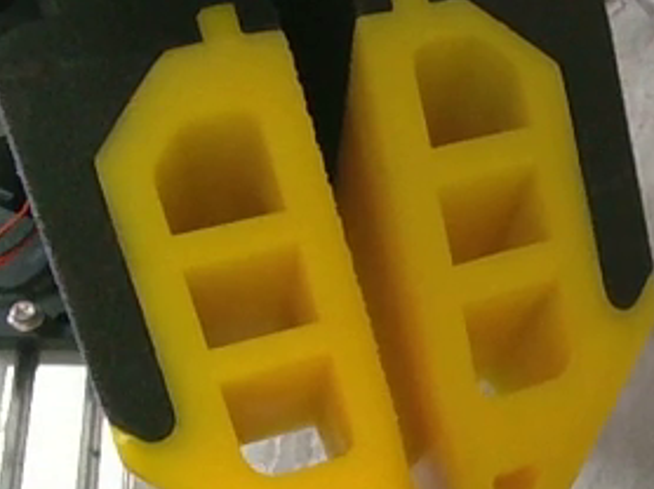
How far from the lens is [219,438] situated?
0.276 feet

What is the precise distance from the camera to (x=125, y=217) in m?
0.085

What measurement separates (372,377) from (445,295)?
0.011m

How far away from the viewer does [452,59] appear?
9.2cm

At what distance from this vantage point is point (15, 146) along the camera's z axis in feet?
0.278

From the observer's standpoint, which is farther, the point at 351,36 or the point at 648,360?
the point at 648,360

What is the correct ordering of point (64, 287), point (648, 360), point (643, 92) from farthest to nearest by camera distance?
1. point (643, 92)
2. point (648, 360)
3. point (64, 287)

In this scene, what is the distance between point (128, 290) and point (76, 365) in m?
0.341

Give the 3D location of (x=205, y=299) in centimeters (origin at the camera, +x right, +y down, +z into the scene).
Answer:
(-1.1, 0.5, 8.9)

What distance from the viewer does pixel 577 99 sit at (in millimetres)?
92

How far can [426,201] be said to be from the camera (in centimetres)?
8.8

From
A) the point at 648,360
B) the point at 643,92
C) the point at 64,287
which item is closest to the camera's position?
the point at 64,287

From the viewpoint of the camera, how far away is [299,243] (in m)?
0.087

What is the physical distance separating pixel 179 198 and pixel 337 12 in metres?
0.024

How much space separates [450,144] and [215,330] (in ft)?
0.097

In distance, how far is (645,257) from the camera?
3.59 inches

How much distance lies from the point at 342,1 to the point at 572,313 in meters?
0.038

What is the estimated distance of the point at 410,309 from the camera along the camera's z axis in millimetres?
89

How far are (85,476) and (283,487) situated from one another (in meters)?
0.318

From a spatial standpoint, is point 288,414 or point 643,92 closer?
point 288,414

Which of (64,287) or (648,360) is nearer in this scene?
(64,287)

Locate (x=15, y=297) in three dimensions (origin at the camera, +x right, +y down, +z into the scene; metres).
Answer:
(-0.136, 0.024, 0.420)

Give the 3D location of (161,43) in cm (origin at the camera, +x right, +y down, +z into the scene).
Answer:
(-1.5, -1.8, 8.7)
